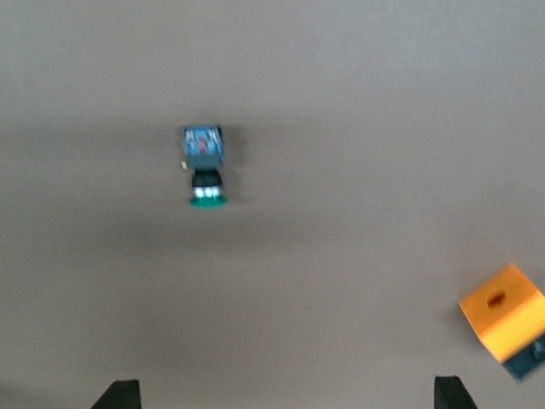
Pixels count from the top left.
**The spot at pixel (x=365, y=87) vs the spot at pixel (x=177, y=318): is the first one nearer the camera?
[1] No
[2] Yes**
2

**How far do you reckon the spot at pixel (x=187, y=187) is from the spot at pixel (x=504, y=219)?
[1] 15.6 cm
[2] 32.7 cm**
2

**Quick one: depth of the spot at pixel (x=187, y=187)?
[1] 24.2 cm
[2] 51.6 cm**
2

